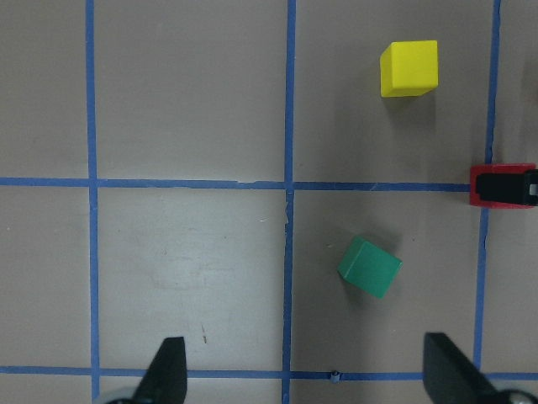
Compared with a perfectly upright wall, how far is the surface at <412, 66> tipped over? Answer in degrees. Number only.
89
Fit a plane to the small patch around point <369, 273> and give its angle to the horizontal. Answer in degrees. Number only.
1
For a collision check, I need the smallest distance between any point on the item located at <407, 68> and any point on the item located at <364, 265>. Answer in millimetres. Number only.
163
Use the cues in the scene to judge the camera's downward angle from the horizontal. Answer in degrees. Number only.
86
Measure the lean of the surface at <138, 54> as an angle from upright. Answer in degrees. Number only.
90
